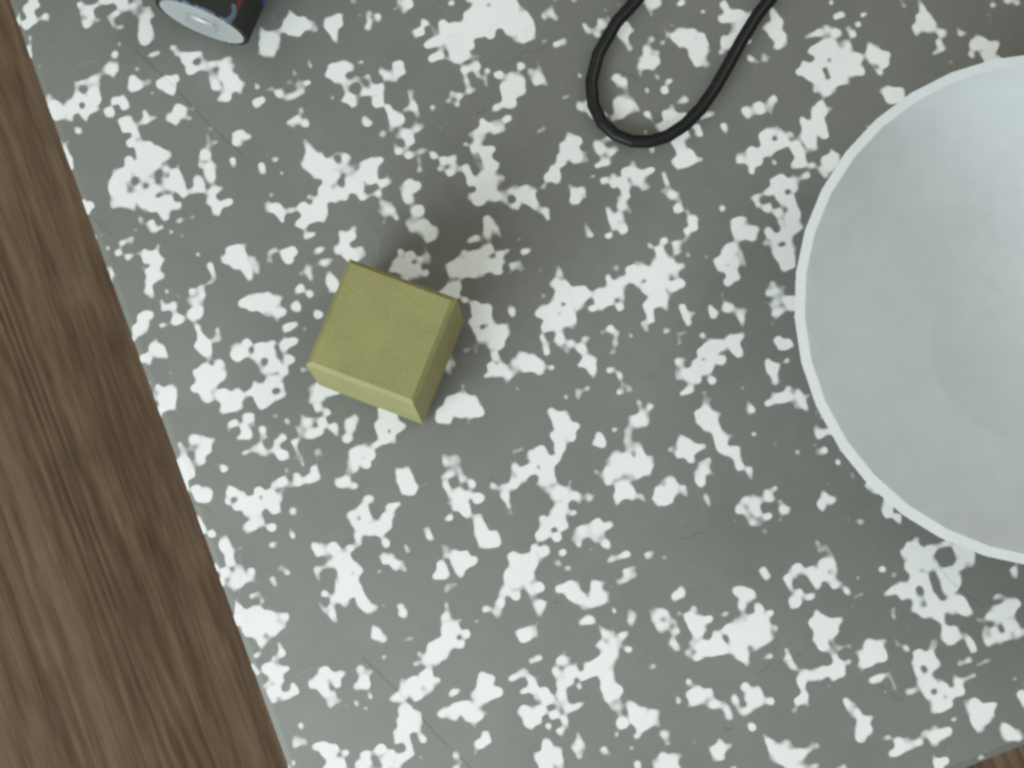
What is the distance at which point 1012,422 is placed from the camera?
775 millimetres

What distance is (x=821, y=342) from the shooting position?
751 mm

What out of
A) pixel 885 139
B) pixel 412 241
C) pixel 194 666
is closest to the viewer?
pixel 885 139

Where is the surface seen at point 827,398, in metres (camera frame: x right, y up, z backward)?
(0.095, -0.004, -0.738)

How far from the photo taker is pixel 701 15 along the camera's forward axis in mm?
809

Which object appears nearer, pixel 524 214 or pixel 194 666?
pixel 524 214

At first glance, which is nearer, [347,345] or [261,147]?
[347,345]

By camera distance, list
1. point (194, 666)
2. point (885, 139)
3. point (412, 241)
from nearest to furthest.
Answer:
point (885, 139), point (412, 241), point (194, 666)

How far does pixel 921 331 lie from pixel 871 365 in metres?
0.023

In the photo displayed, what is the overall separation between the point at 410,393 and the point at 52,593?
947mm

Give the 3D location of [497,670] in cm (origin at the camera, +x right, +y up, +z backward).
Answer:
(-0.5, -9.0, -77.2)

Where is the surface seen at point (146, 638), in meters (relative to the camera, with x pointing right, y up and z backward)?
(-0.245, -0.171, -1.639)

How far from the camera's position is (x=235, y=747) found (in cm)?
162.3

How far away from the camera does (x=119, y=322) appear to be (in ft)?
5.516

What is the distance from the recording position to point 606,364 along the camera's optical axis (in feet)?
2.588

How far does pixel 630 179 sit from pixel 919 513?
0.516 ft

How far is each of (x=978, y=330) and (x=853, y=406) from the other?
0.055 meters

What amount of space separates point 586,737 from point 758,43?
9.21 inches

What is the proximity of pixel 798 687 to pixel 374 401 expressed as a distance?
0.161 m

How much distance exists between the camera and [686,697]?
768 millimetres

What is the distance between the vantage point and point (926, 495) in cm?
74.9

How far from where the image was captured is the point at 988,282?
0.784 meters
